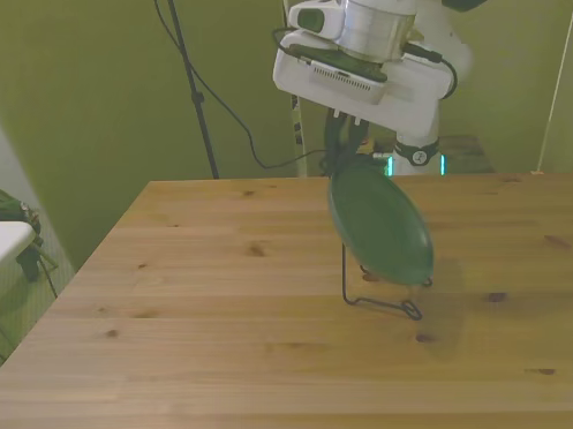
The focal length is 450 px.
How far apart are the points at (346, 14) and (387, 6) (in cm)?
4.4
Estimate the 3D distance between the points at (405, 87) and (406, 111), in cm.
2.7
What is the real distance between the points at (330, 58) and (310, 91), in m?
0.05
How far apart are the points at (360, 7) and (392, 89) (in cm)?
9.6
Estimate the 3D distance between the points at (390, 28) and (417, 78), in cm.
6.2
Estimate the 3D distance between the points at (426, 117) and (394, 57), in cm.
7.4
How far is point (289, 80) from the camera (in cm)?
53.4
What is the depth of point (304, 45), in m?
0.51
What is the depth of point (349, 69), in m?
0.51
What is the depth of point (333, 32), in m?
0.47
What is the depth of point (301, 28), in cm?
48.6
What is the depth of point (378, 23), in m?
0.45
